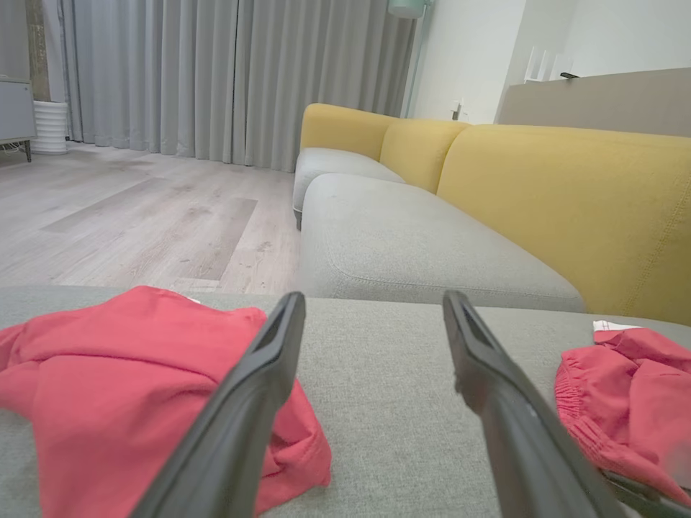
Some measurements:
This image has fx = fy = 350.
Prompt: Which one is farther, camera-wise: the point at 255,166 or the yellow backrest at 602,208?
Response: The point at 255,166.

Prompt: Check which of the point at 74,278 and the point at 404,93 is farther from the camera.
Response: The point at 404,93.

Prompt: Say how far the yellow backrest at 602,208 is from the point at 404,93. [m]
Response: 3.05 metres.

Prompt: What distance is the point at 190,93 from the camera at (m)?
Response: 3.21 metres.

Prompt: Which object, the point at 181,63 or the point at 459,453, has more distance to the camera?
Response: The point at 181,63.

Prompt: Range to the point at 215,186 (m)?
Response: 2.47 metres.

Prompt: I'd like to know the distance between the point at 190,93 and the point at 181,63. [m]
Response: 0.24 metres.

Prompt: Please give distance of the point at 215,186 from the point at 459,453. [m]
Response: 2.52 metres.

